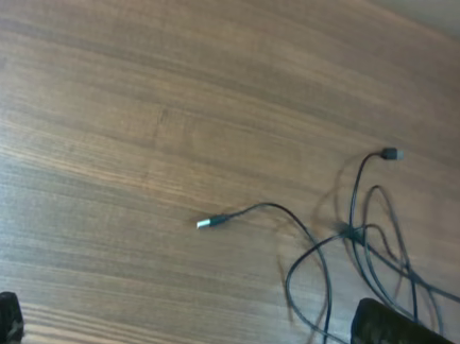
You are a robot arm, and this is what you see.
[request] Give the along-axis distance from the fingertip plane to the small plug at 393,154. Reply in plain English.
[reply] The approach depth from the fingertips to the small plug at 393,154 is about 35.1 cm.
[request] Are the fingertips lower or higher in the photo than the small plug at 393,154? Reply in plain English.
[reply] The fingertips are lower in the photo.
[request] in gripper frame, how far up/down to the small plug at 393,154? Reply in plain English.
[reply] The TCP, moving up or down in the end effector's frame to center on the small plug at 393,154, needs to go 8.0 cm down.
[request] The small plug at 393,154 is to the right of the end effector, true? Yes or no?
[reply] yes
